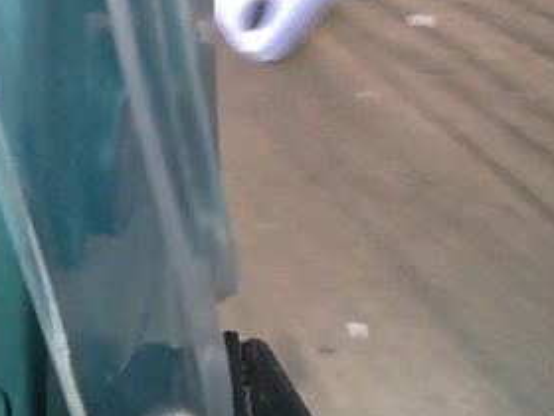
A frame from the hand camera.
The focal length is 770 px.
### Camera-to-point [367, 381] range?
9.4 inches.

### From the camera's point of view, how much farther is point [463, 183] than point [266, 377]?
5.9 inches.

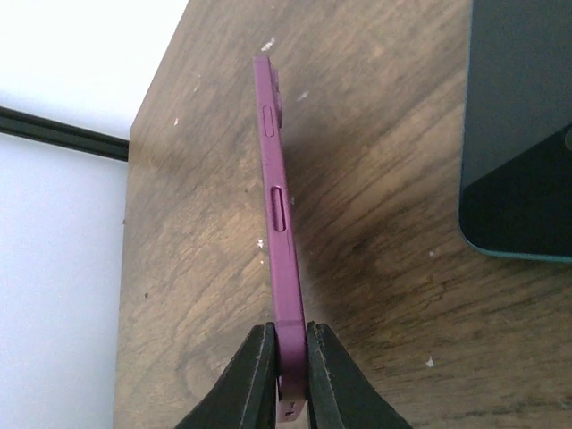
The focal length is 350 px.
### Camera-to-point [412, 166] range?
5.1 inches.

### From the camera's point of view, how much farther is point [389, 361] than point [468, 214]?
0.9 inches.

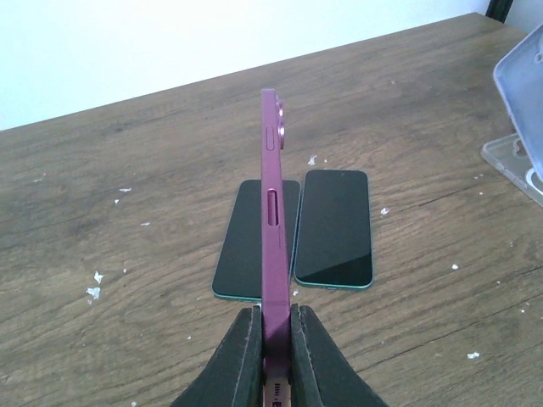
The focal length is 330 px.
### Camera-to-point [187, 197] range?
15.4 inches.

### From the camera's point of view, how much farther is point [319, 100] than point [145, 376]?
9.8 inches.

